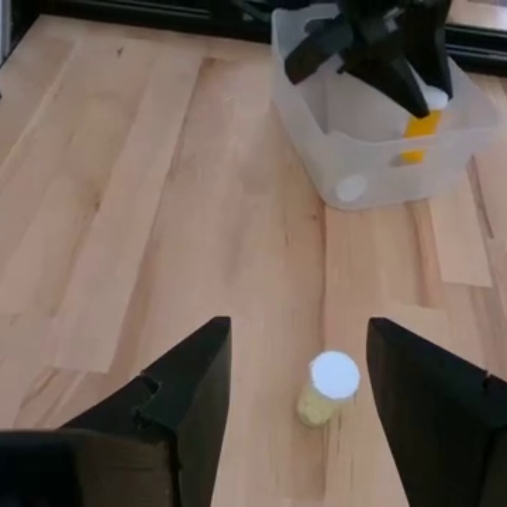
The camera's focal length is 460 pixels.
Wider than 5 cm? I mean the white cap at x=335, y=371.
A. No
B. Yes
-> A.
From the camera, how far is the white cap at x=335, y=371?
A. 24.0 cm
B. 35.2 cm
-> A.
